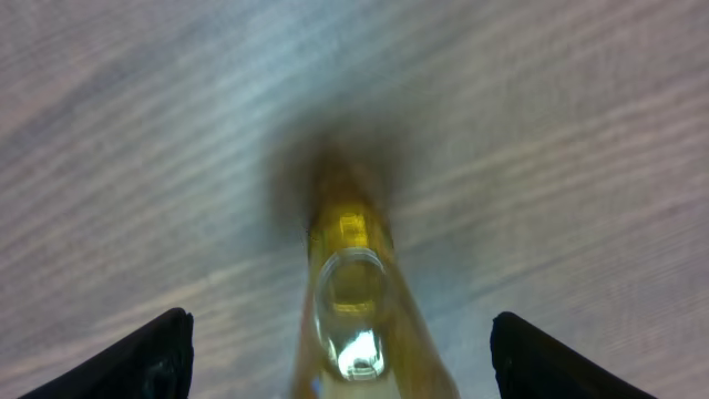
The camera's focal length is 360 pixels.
<question>is the surface at (407, 121) closer than 0.4 metres to the camera</question>
<answer>yes</answer>
<question>Estimate how far from the lens the surface at (121, 146) is.</question>
<answer>0.181 metres</answer>
<question>what depth is the surface at (485, 334) at</question>
<answer>0.217 metres</answer>
